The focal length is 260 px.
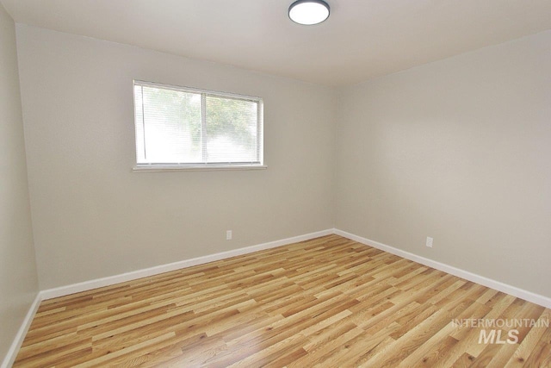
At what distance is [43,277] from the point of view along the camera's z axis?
2410mm

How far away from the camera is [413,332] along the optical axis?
6.65 ft

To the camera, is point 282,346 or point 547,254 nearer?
point 282,346

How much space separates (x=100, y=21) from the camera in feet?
6.92

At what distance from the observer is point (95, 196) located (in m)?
2.56

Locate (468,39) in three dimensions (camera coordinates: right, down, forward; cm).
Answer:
(177, -133, 240)

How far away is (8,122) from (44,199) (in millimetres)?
763

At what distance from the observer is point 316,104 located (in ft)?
13.1

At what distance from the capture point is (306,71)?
3.35 metres

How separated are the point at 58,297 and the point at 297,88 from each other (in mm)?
3634

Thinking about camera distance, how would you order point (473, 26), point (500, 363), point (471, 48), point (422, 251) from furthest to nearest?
point (422, 251) > point (471, 48) > point (473, 26) > point (500, 363)

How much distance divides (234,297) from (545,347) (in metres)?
2.40

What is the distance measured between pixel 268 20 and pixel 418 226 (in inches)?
114

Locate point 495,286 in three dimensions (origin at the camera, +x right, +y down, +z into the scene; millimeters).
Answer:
(2248, 1047, 2672)

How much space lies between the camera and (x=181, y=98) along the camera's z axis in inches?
116

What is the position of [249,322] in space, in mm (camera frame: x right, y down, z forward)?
(-214, 1130, 2131)

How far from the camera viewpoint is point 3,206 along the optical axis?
1.71 meters

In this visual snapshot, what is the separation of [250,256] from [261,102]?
2048mm

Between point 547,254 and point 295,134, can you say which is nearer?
point 547,254

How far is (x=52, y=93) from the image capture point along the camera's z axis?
231 cm

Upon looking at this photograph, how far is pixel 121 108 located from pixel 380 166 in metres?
3.26

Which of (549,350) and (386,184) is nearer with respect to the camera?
(549,350)

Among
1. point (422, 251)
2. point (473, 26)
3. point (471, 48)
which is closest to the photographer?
point (473, 26)
